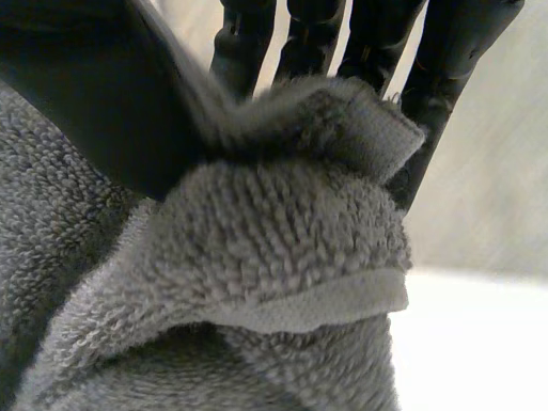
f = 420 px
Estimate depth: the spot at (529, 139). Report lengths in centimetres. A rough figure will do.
About 51 cm
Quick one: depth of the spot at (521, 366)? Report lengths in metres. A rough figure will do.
About 0.33 m
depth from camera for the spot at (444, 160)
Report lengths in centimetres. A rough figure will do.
About 57 cm
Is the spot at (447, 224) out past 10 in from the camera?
Yes
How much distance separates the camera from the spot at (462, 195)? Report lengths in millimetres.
About 568 mm
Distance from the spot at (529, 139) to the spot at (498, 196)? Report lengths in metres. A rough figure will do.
About 0.08 m
